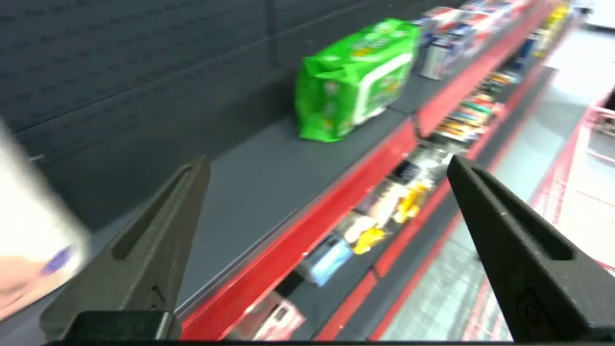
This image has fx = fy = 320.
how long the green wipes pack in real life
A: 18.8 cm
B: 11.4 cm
A
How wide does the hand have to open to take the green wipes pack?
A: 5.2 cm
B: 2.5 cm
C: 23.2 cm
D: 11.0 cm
D
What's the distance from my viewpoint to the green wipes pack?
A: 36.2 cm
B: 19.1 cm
A
